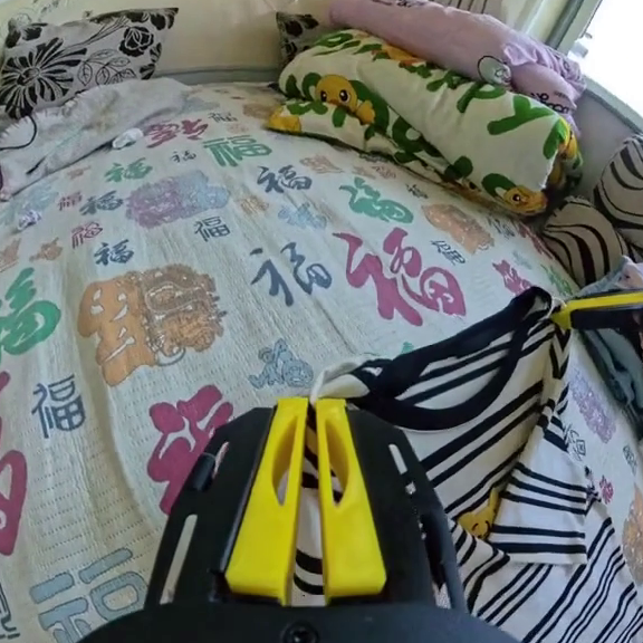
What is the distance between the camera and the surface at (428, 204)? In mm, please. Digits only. 840
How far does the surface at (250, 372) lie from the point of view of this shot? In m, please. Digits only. 0.393
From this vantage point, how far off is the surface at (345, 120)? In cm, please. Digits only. 94.8
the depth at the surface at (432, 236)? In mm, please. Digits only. 723
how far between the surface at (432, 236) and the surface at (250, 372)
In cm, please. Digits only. 55.6
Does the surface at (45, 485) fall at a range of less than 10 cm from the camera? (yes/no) no
